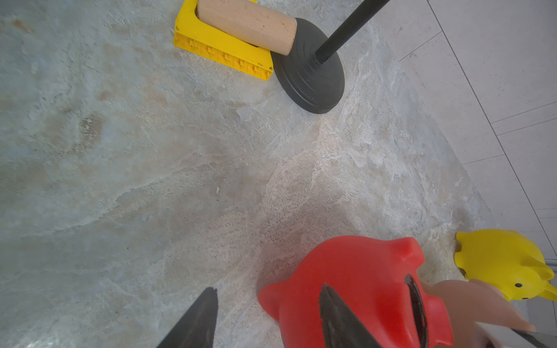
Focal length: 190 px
the wooden roller at column 254, row 23 left/right of gripper = left
the wooden roller at column 254, row 23 forward separation from fingertips along the approach axis (cm) = 15.8
